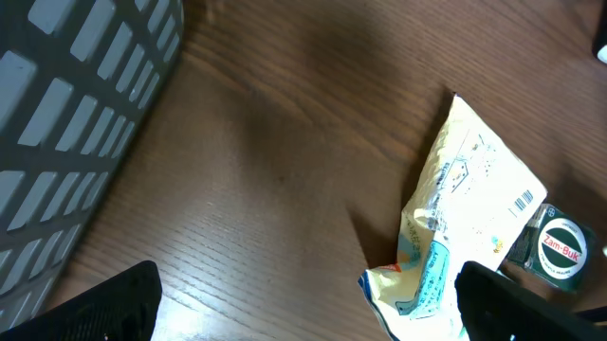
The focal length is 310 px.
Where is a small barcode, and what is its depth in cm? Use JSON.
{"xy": [524, 200], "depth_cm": 26.4}
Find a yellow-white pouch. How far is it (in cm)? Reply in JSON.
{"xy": [479, 195], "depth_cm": 24.9}
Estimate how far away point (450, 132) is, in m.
0.25
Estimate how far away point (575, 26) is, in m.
0.33
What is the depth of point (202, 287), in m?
0.25
